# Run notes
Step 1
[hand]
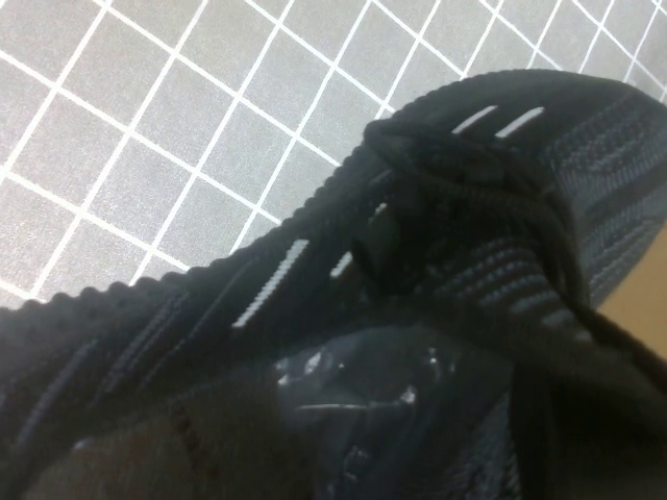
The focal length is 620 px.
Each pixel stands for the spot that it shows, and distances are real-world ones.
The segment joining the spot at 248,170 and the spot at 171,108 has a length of 5 centimetres.
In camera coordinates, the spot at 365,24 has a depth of 38 centimetres.
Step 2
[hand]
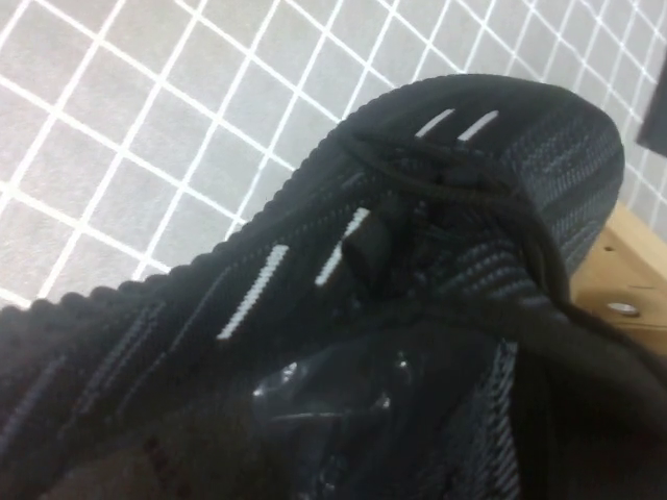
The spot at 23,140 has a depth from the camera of 33 centimetres.
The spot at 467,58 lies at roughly 50 centimetres from the camera.
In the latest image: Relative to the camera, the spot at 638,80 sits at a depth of 63 centimetres.
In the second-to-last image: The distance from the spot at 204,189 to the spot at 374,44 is 14 centimetres.
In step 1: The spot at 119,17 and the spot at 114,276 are 13 centimetres apart.
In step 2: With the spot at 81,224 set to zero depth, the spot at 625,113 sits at 27 centimetres.
